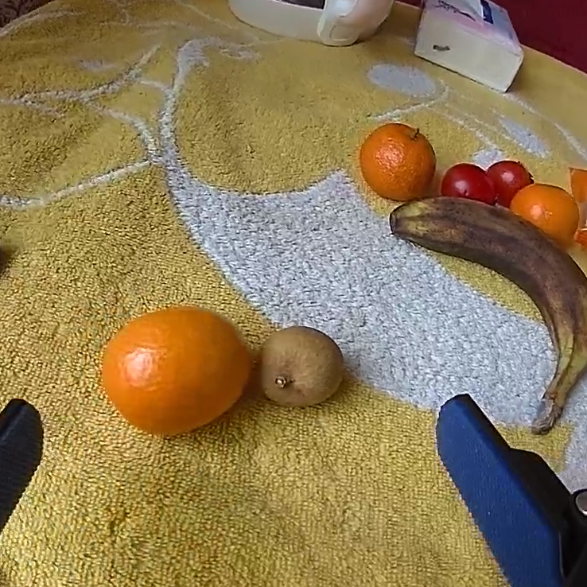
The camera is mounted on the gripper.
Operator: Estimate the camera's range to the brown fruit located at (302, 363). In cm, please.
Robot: Around 14.8 centimeters.
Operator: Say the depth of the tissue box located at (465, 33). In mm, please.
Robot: Around 344 millimeters.
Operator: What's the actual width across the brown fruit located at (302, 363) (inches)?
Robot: Around 1.1 inches.
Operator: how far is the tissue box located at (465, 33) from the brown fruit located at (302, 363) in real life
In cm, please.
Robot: Around 34.2 centimeters.
